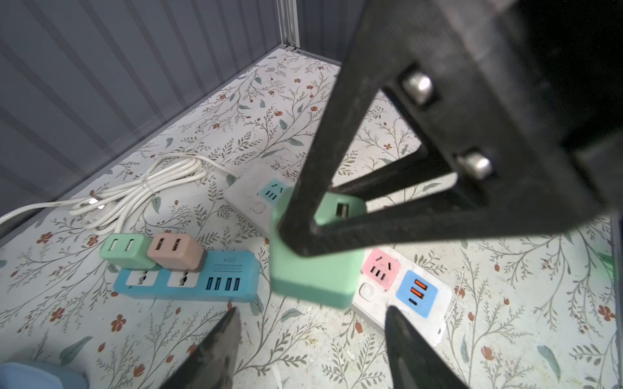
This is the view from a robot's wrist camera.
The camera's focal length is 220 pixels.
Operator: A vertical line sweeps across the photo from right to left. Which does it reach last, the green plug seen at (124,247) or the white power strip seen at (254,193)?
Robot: the green plug
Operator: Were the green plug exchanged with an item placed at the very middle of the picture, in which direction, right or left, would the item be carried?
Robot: left
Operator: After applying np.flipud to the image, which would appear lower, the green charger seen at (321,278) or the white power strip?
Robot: the white power strip
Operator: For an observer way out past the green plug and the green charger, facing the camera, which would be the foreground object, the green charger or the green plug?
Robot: the green plug
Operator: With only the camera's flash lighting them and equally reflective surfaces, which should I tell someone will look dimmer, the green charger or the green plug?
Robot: the green plug
